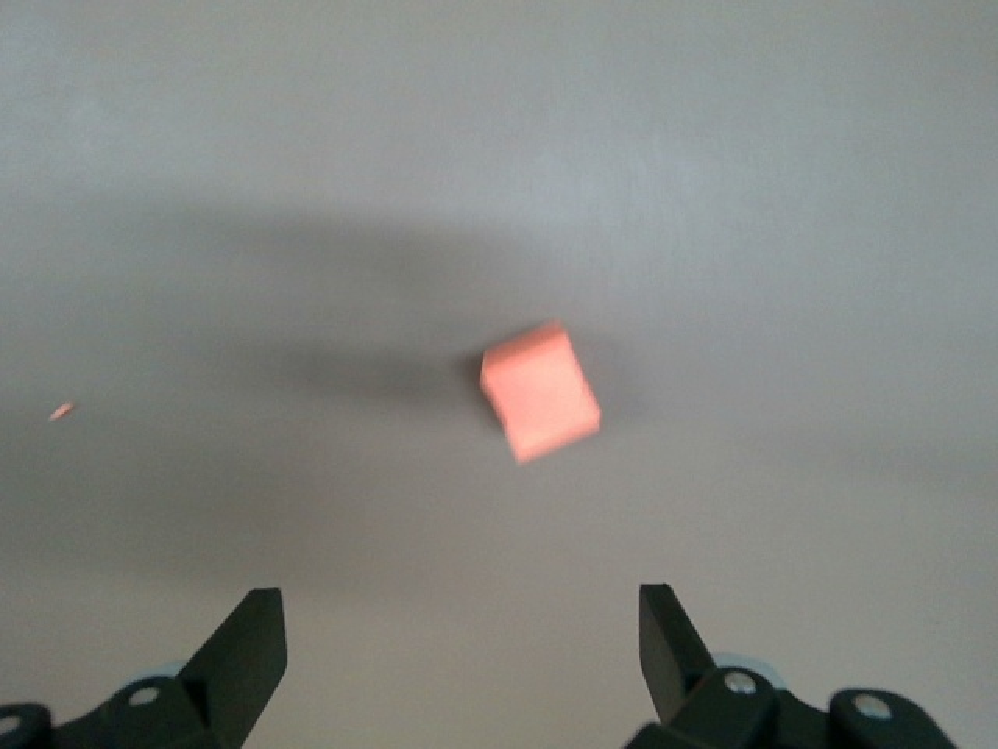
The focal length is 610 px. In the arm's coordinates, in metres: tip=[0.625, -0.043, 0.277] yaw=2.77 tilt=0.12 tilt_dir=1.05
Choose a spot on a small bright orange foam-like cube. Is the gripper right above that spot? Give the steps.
Small bright orange foam-like cube: pixel (535, 386)
Where the gripper would land: (488, 386)
Error right in the picture ≈ 0.030 m
Error up in the picture ≈ -0.001 m
Picture right, in the arm's axes = (cos(yaw), sin(yaw)) = (cos(2.77), sin(2.77)) = (-0.932, 0.363)
Picture up, in the arm's axes = (-sin(yaw), cos(yaw)) = (-0.363, -0.932)
Move = error right × picture right + error up × picture up = 0.030 × (-0.932, 0.363) + (-0.001) × (-0.363, -0.932) = (-0.028, 0.012) m
Goal = tip + move = (0.625, -0.043) + (-0.028, 0.012) = (0.597, -0.031) m
Distance to move = √((-0.028)² + 0.012²) = 0.030 m
Lined up (within 0.02 m)? 0.030 ≥ 0.02, so no
